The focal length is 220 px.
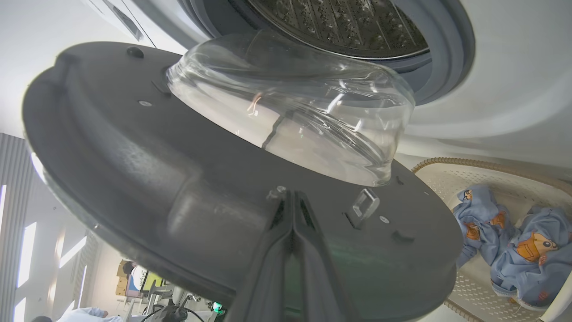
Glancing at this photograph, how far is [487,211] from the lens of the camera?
0.360m

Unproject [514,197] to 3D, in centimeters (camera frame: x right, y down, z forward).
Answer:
(37.4, 6.2, 35.4)

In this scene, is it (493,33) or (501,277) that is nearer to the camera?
(493,33)

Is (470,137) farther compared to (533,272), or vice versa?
(470,137)

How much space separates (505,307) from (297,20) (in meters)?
0.552

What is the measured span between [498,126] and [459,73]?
0.120 m

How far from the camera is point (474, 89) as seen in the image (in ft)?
0.717

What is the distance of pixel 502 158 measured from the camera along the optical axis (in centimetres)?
34.8

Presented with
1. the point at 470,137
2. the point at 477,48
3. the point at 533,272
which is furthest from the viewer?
the point at 470,137

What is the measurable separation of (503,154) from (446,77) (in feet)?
0.752

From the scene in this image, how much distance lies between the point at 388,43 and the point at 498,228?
35.1 cm

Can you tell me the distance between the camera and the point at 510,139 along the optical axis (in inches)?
10.82

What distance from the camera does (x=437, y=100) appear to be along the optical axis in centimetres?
28.1

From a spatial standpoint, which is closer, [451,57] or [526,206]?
[451,57]

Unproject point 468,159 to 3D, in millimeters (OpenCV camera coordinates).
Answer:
(329, 0, 398)

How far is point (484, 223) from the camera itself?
0.361 m

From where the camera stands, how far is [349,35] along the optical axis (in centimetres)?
38.2

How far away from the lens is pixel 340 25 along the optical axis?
0.383 metres

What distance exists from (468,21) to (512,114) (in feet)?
0.501

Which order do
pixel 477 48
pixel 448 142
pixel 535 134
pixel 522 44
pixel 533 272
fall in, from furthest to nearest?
pixel 448 142, pixel 533 272, pixel 535 134, pixel 477 48, pixel 522 44

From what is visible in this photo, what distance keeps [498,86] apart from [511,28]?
0.297 ft

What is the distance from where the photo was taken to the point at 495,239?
35.7 cm

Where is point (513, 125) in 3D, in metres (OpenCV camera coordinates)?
(0.248, -0.037, 0.235)
